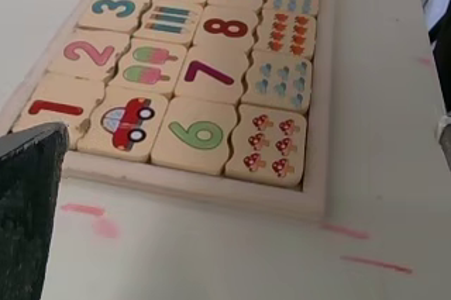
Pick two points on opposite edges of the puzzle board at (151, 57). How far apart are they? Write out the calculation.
Real size: about 12.8 cm
Endpoints: (52, 41), (330, 87)
Apparent size = sqrt((330 - 52)^2 + (87 - 41)^2) = 282 px
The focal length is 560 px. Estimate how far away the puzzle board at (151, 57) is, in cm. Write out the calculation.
Depth = focal length * real size / apparent size = 560 * 12.8 / 282 = 25.4 cm
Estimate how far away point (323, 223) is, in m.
0.193
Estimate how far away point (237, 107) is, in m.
0.232
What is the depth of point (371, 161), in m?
0.216
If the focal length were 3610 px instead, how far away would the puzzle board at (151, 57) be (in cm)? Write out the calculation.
Depth = focal length * real size / apparent size = 3610 * 12.8 / 282 = 163.9 cm
